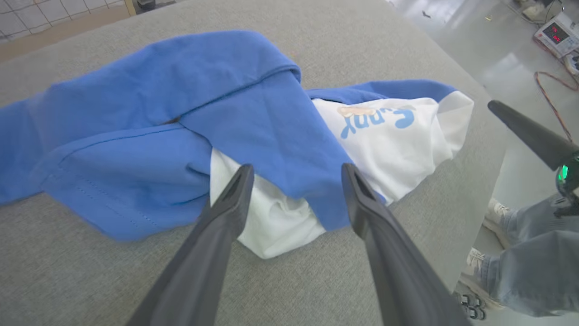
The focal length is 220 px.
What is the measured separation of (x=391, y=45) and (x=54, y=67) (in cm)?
43.1

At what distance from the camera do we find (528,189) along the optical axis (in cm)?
88.6

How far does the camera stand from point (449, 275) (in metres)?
0.225

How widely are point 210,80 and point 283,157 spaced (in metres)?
0.078

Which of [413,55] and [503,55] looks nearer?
[413,55]

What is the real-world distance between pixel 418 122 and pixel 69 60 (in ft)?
1.031

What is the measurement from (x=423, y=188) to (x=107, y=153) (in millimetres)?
299

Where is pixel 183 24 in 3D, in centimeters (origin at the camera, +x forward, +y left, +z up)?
(25.7, 12.0, 15.2)

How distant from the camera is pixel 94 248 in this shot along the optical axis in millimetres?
148

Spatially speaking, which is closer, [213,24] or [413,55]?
[213,24]

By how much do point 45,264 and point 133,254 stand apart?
0.054m

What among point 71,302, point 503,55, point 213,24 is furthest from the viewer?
point 503,55

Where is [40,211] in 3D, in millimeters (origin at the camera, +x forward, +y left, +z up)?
(148, 172, -39)

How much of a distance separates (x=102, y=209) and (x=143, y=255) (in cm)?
4.2

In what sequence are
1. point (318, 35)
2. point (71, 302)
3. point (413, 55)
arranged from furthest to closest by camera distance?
point (413, 55) > point (318, 35) > point (71, 302)

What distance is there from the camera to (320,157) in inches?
5.87

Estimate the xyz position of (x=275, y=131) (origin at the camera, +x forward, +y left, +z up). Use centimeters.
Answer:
(15.5, 0.8, 1.6)

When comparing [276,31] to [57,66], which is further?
[276,31]

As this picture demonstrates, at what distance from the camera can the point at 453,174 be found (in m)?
0.284

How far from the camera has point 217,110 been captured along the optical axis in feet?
0.520

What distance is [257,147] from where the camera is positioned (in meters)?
0.153

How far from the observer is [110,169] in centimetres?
13.5

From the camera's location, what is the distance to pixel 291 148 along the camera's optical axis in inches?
5.98
